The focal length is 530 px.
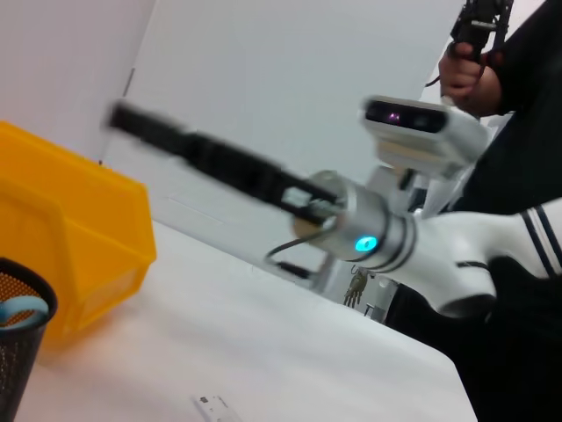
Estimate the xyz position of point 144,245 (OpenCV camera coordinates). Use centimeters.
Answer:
(-12.3, 3.1, 50.7)

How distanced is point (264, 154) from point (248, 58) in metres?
0.140

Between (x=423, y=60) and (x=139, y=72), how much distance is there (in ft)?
1.348

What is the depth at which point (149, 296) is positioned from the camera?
1.866 ft

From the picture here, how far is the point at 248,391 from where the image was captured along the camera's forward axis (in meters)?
0.469

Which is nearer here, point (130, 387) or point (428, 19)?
point (130, 387)

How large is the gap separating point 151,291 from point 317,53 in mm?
411

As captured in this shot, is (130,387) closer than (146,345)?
Yes

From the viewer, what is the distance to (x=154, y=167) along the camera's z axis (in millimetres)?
818

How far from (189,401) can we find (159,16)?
56.9 cm

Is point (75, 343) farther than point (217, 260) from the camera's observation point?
No

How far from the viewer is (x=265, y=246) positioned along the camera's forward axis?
0.816 metres

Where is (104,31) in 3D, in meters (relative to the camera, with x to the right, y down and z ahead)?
(-0.214, -0.230, 0.682)

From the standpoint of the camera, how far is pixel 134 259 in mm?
493

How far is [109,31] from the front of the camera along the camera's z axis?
0.691m

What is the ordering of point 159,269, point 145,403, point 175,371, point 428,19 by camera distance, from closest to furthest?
point 145,403
point 175,371
point 159,269
point 428,19

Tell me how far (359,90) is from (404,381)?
0.398m

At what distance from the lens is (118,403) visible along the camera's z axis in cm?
38.5

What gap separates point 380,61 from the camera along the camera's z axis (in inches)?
29.83

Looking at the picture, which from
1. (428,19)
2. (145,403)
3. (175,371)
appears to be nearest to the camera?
(145,403)

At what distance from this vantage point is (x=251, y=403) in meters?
0.452

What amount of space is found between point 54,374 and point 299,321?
33.7 centimetres

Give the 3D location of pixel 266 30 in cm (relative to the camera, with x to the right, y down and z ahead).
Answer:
(-1.1, -26.1, 76.7)
